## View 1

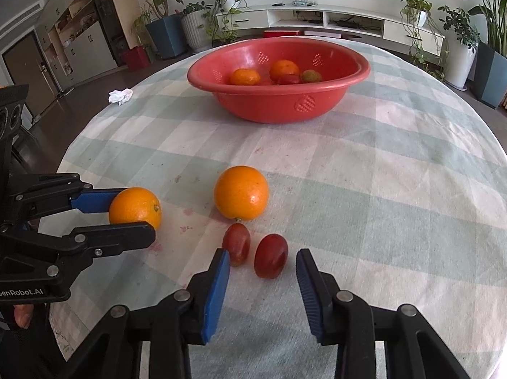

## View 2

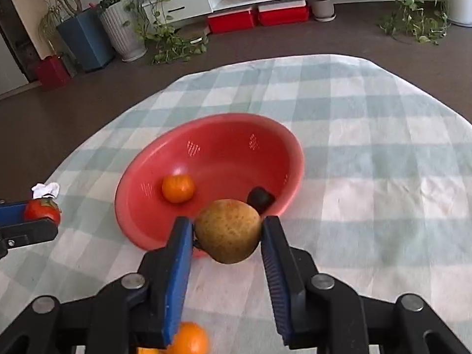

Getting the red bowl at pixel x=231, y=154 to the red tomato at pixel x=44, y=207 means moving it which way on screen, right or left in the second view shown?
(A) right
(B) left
(B) left
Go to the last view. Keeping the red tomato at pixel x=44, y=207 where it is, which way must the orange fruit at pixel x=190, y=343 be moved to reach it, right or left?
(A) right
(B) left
(B) left
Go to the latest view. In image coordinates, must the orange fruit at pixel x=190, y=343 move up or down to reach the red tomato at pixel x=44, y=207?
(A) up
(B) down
(A) up
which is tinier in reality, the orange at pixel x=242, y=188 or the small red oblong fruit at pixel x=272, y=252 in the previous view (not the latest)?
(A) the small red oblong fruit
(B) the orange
(A) the small red oblong fruit
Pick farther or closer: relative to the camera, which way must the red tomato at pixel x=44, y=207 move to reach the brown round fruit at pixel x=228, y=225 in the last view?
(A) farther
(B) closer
(B) closer
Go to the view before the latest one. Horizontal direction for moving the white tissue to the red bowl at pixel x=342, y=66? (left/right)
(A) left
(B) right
(B) right
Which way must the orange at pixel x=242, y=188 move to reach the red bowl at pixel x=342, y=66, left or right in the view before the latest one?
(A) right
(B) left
(A) right
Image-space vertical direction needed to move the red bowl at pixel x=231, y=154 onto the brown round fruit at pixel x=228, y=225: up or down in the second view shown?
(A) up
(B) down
(B) down
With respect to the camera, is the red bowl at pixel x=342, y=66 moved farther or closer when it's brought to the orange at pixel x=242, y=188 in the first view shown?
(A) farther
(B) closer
(B) closer
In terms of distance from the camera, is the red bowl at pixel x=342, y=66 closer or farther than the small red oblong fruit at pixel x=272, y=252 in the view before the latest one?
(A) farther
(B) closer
(A) farther
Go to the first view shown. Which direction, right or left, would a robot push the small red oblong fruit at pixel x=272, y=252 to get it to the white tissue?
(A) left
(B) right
(A) left
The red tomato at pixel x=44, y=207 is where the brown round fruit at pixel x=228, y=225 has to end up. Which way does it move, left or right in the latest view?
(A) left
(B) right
(A) left
